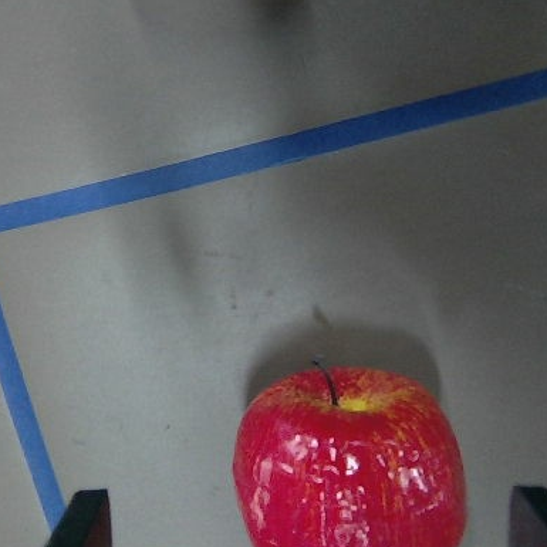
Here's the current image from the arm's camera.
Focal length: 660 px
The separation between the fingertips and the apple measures 0.04 meters.
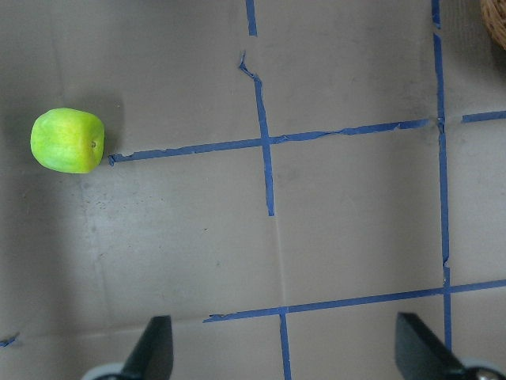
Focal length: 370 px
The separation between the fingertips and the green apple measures 0.35 meters.
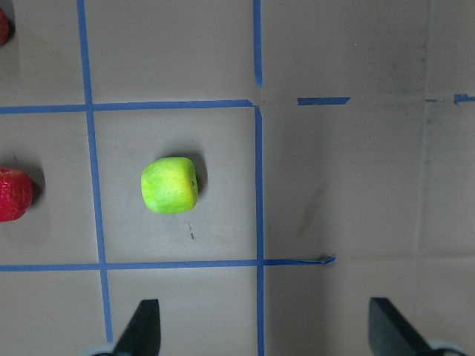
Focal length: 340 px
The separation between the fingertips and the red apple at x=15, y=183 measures 0.44 meters.
